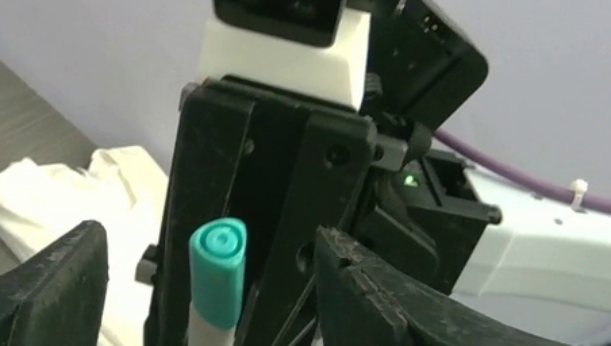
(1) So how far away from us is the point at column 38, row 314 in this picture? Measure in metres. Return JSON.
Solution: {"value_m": 0.083}
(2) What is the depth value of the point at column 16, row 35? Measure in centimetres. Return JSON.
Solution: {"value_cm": 69.8}
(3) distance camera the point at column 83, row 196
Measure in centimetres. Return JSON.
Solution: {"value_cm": 57.0}
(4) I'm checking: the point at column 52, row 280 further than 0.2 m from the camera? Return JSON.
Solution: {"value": false}
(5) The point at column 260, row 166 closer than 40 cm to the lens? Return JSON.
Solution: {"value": true}
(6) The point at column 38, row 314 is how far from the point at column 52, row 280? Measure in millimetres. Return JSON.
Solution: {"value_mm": 14}
